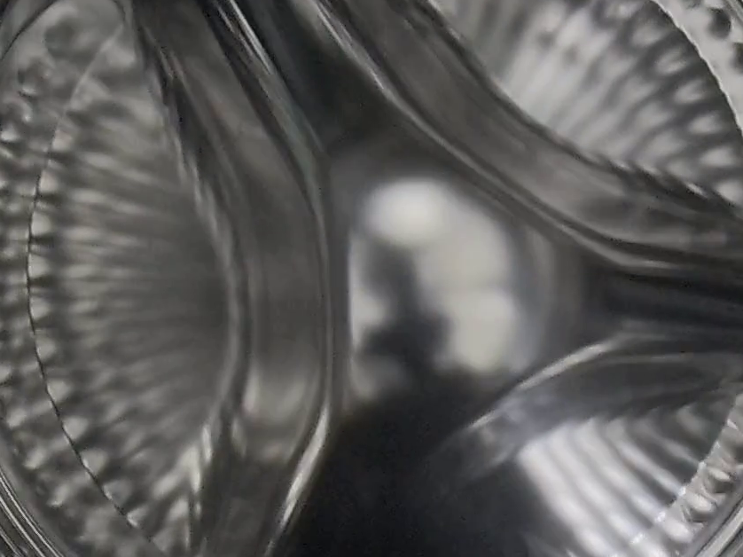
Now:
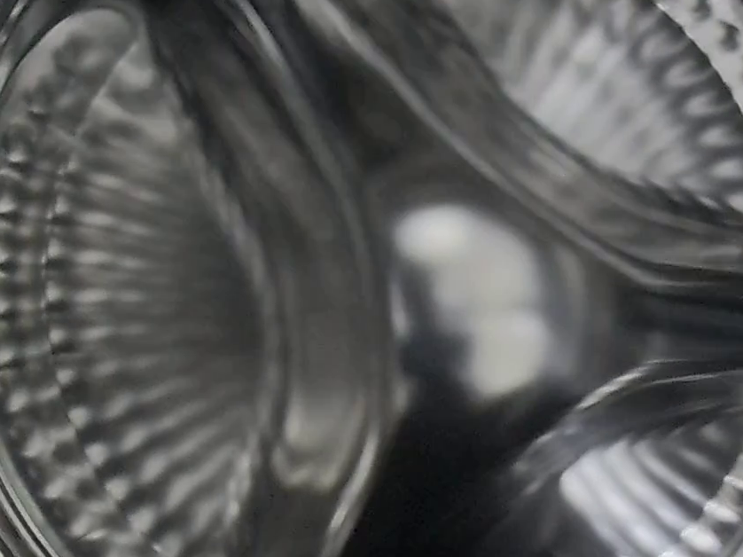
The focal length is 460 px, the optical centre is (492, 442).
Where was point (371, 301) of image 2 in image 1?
[329, 280]
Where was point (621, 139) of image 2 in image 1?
[606, 125]
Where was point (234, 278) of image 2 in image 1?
[208, 256]
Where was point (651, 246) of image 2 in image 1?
[628, 229]
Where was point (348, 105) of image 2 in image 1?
[320, 87]
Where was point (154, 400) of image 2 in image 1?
[134, 374]
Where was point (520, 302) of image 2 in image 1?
[488, 282]
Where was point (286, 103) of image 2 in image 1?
[261, 86]
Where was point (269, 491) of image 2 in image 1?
[228, 463]
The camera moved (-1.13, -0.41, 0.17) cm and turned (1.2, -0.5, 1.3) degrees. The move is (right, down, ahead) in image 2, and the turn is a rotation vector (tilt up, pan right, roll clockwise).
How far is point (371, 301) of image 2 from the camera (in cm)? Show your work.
Match in image 1: (329, 280)
Lens distortion: too large to triangulate
Depth by eye: about 14.3 cm
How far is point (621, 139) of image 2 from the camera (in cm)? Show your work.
Match in image 1: (606, 125)
Lens distortion: too large to triangulate
Depth by eye: about 16.1 cm
